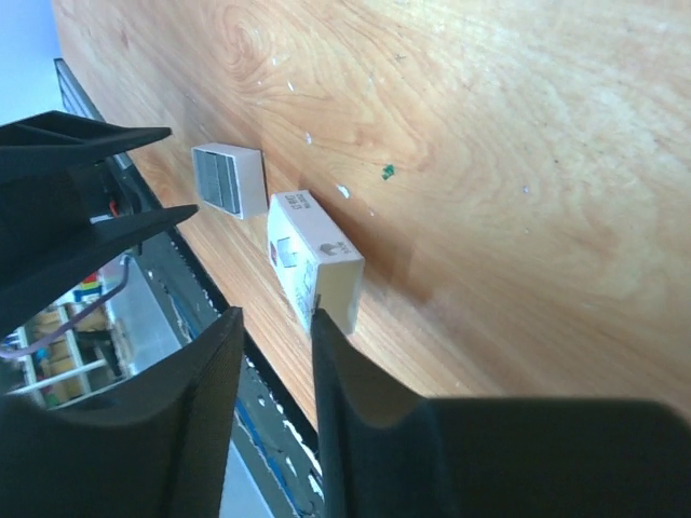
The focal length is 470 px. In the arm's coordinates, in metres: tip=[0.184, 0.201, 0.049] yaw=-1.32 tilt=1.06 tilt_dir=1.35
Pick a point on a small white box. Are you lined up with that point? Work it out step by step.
Small white box: at (316, 259)
Going straight down, the gripper lands at: (368, 285)
Error right in the picture ~ 0.004 m
Error up in the picture ~ 0.019 m
Picture right, in the arm's axes = (cos(yaw), sin(yaw)) = (cos(-1.32), sin(-1.32)) = (0.248, -0.969)
Picture up, in the arm's axes = (-sin(yaw), cos(yaw)) = (0.969, 0.248)
Move = error right * picture right + error up * picture up = 0.004 * (0.248, -0.969) + 0.019 * (0.969, 0.248) = (0.019, 0.001) m
Target = tip + move = (0.184, 0.201) + (0.019, 0.001) = (0.203, 0.202) m
Length of the move = sqrt(0.019**2 + 0.001**2) = 0.019 m
Lined up (within 0.02 m)? 0.019 < 0.02, so yes
